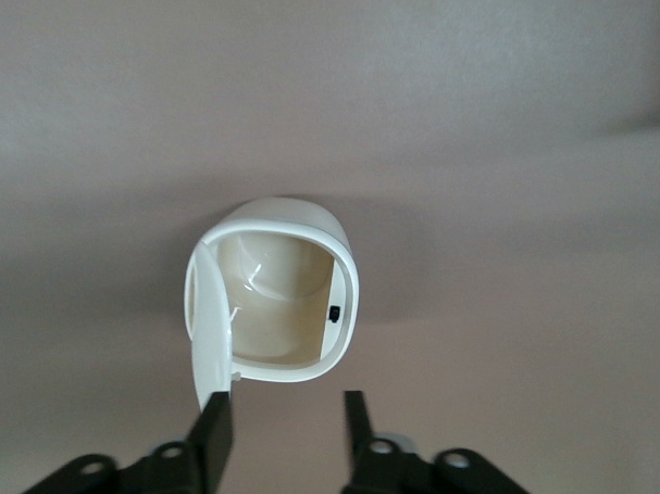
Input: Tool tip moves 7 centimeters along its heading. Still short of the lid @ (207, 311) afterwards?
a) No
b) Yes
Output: b
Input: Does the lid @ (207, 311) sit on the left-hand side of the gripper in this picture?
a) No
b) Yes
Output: b
